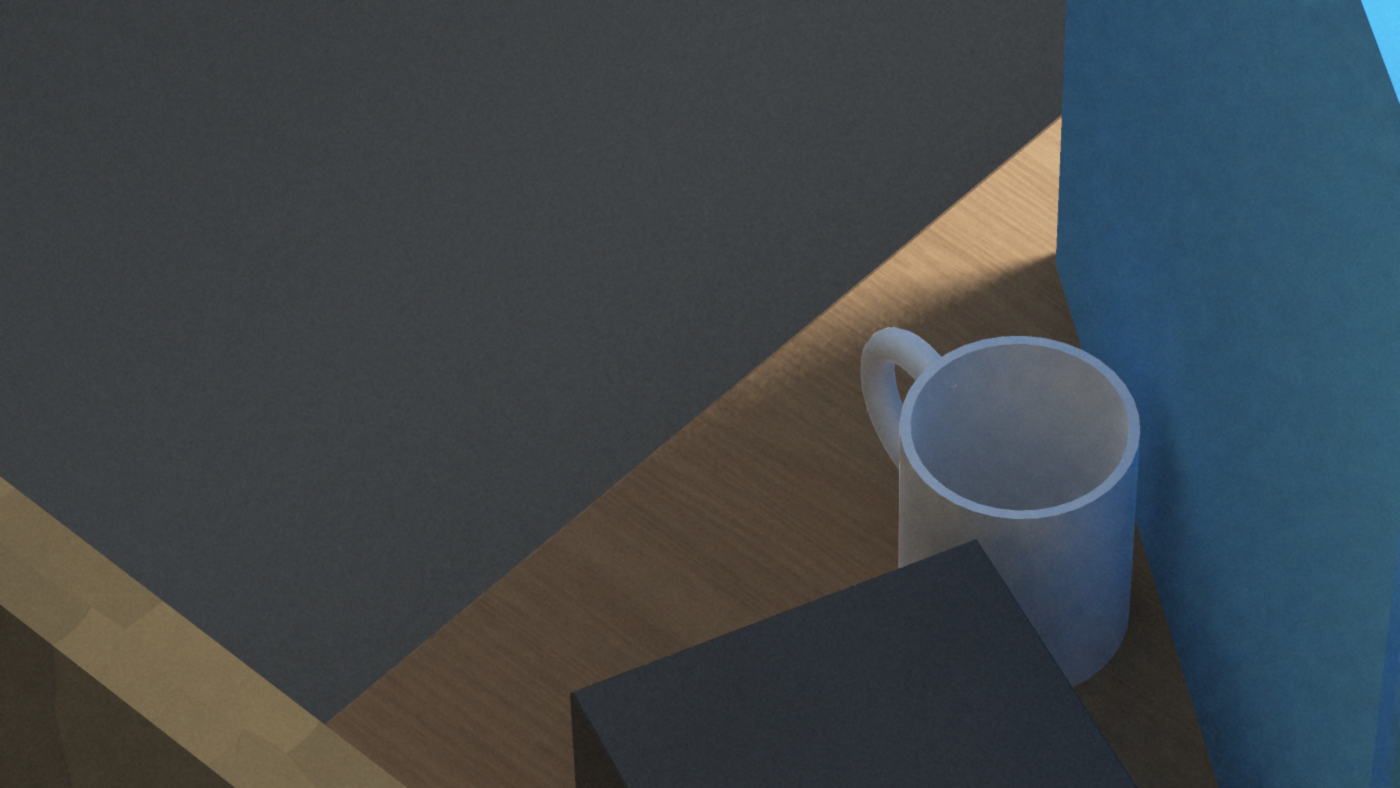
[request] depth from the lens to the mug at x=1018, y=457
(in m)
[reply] 1.62m
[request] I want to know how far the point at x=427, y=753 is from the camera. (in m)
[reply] 1.59m
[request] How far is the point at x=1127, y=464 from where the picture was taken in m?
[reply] 1.55m
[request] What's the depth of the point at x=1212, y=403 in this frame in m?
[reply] 1.50m
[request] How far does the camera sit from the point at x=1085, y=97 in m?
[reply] 1.62m
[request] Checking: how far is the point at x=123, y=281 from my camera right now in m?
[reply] 2.56m
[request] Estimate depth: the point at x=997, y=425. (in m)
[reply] 1.61m
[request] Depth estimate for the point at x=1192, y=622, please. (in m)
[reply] 1.58m
